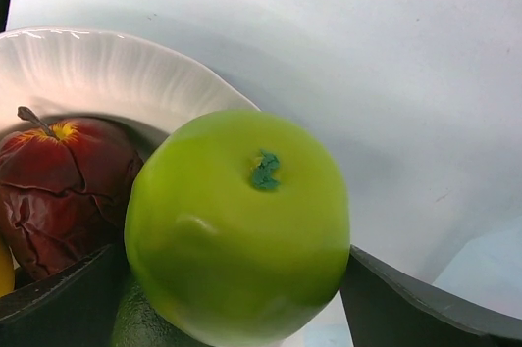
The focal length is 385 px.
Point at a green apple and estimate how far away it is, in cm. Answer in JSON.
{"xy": [240, 224], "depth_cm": 10.4}
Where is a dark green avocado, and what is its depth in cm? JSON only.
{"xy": [156, 346], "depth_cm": 15.2}
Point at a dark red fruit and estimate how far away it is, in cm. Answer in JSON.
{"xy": [62, 200], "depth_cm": 12.9}
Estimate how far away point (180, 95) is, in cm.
15.7
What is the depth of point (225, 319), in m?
0.114
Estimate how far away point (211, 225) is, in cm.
10.4
